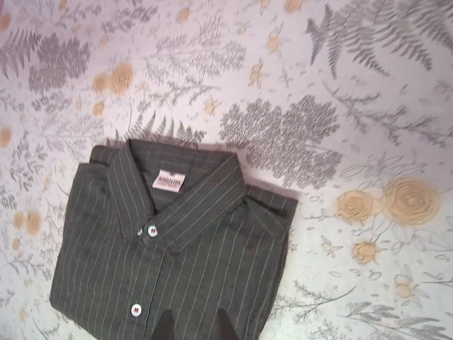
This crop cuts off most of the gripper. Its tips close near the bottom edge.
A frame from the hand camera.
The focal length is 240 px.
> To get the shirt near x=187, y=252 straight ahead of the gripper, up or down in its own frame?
Down.
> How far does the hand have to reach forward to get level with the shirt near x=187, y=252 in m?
Approx. 0.135 m.
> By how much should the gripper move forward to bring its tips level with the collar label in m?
Approx. 0.183 m.
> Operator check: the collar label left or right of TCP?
Left.
